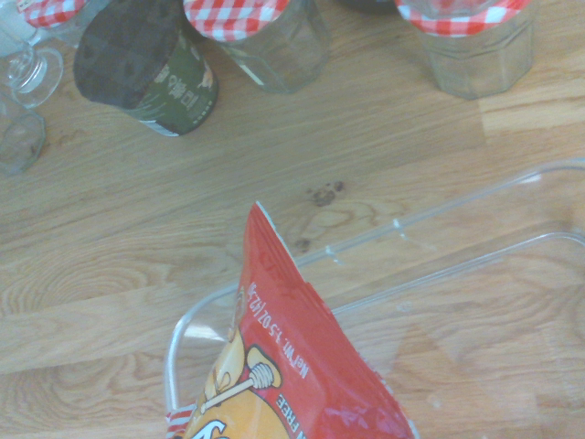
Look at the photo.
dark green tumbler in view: yep
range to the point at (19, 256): 507 mm
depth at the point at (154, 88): 406 mm
